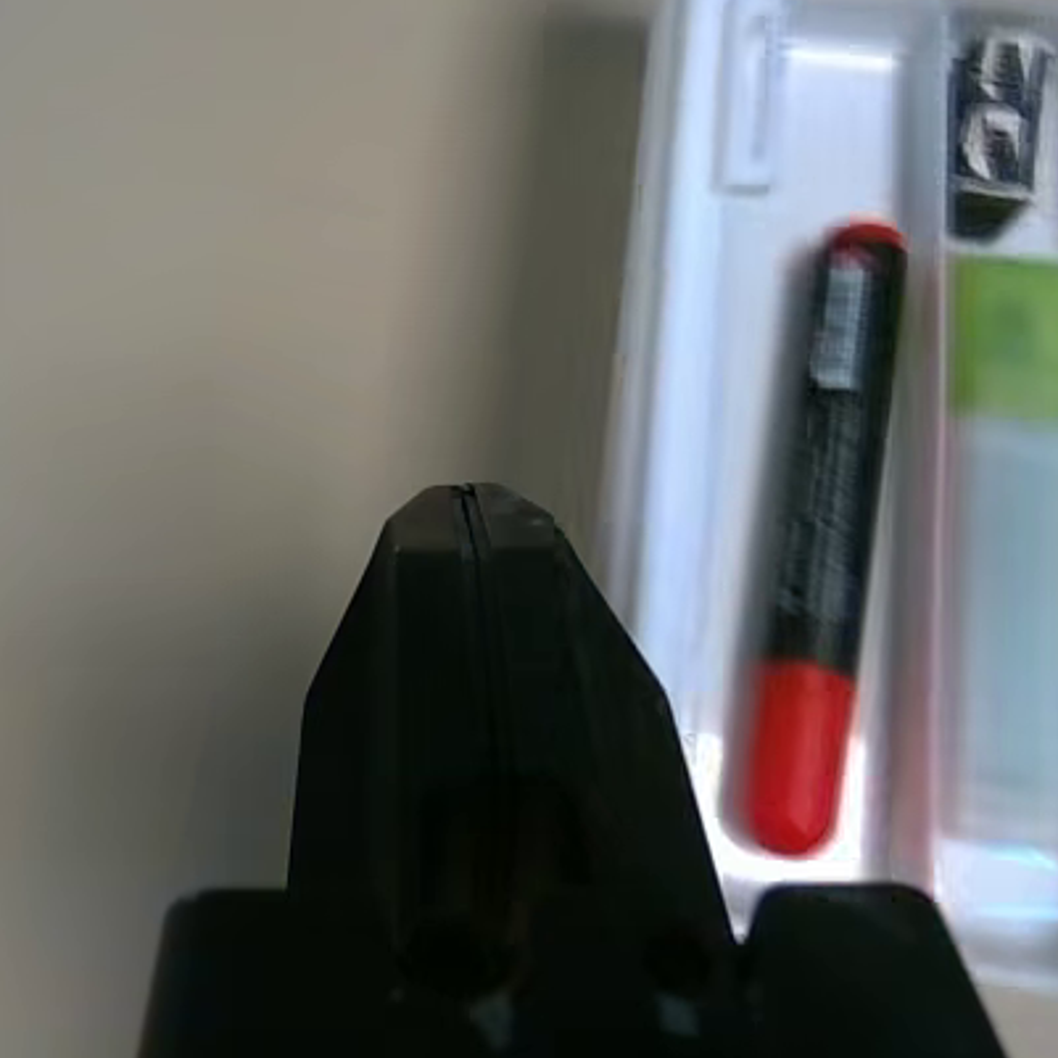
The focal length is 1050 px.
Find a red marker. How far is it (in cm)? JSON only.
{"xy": [811, 658], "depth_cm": 18.4}
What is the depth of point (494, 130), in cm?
23.7
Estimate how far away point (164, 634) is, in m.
0.204
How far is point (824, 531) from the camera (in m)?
0.191
